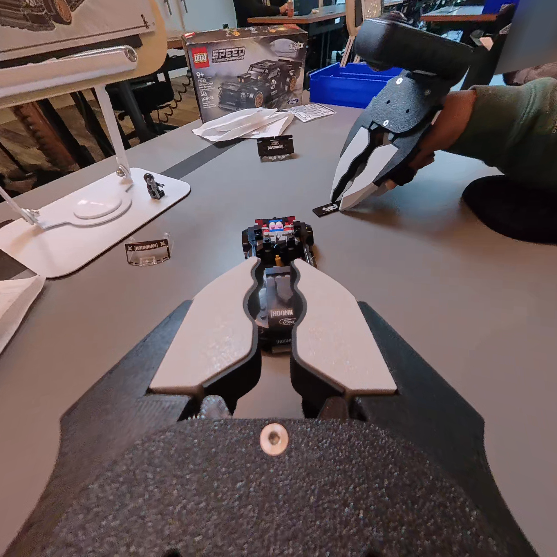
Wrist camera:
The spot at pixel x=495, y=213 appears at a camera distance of 285 mm.
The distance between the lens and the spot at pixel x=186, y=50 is 459 mm.
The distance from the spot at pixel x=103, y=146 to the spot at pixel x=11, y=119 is 2692 mm.
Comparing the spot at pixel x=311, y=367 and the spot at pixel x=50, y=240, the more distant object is the spot at pixel x=50, y=240.
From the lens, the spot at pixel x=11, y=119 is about 2921 mm away.
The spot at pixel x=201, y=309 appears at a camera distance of 89 mm.
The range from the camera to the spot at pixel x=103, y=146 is 1633 mm.
